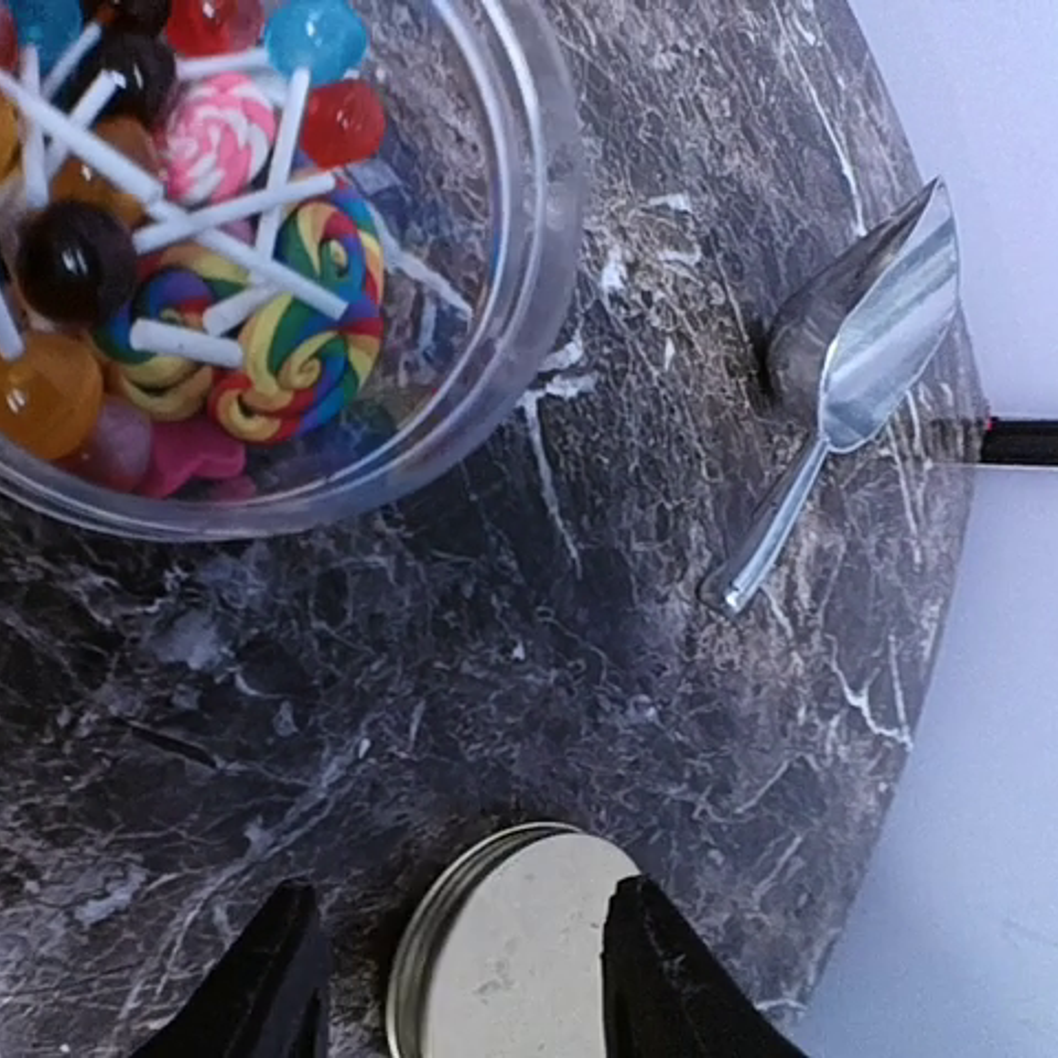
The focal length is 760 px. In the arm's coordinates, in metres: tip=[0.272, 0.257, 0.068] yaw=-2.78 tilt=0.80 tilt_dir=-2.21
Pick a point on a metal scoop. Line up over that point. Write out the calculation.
Metal scoop: at (854, 340)
Spot straight below the gripper: (279, 795)
Error right in the picture: about 0.171 m
Error up in the picture: about 0.104 m
Picture right, in the arm's axes = (cos(yaw), sin(yaw)) = (cos(-2.78), sin(-2.78)) = (-0.935, -0.354)
Picture up, in the arm's axes = (-sin(yaw), cos(yaw)) = (0.354, -0.935)
Move = error right * picture right + error up * picture up = 0.171 * (-0.935, -0.354) + 0.104 * (0.354, -0.935) = (-0.123, -0.158) m
New position = tip + move = (0.272, 0.257) + (-0.123, -0.158) = (0.149, 0.099) m
Distance to move = sqrt((-0.123)^2 + (-0.158)^2) = 0.200 m
Already lined up (within 0.02 m)? 0.200 >= 0.02, so no
